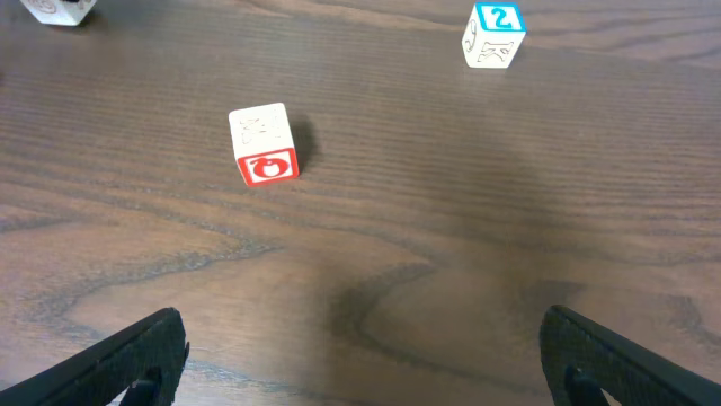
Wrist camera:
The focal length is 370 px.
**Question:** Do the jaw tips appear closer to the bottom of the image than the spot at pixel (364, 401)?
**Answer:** no

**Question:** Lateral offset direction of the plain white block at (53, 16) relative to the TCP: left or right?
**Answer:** left

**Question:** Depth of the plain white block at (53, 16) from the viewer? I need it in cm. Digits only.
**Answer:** 24.6

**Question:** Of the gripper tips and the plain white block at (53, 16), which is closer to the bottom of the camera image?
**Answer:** the gripper tips

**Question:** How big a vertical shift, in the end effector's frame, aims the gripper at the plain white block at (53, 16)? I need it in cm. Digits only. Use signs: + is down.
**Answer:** -8.3

